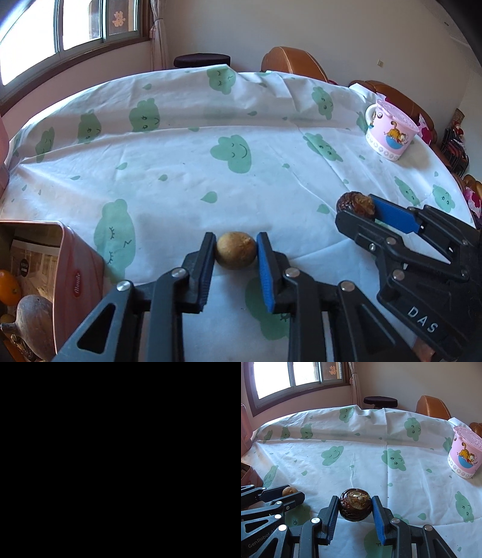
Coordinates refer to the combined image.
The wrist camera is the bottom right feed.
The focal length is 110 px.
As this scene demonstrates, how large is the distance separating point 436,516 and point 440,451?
0.181 metres

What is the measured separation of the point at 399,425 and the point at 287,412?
132.1 centimetres

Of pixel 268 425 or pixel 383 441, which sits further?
pixel 268 425

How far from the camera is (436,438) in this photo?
0.244 m

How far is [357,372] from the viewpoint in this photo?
1839 millimetres

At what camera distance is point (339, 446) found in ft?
0.832

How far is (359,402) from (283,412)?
1504 mm

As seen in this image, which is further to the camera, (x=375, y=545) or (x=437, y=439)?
(x=437, y=439)

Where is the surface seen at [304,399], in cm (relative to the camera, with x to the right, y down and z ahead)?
(-71.9, -80.9, 118.4)

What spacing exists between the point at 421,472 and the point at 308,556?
0.662 feet

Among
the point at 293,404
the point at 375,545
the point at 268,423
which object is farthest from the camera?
the point at 293,404

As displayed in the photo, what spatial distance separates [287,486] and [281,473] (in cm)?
5.5

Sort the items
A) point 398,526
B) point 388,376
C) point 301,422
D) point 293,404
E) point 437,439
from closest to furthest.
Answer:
point 398,526 < point 437,439 < point 301,422 < point 293,404 < point 388,376

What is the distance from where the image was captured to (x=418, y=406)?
1.387 meters

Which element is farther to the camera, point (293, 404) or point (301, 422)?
point (293, 404)

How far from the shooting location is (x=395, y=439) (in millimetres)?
255

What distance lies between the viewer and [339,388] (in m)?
1.680

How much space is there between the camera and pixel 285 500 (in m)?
0.109

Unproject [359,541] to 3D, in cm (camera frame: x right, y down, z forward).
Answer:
(-0.1, 8.9, 10.1)

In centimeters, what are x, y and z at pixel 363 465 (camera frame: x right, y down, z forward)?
(0.3, 1.0, 19.8)

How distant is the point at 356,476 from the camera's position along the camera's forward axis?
0.584 feet

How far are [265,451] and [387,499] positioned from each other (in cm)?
36.0

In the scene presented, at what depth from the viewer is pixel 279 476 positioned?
0.579 ft
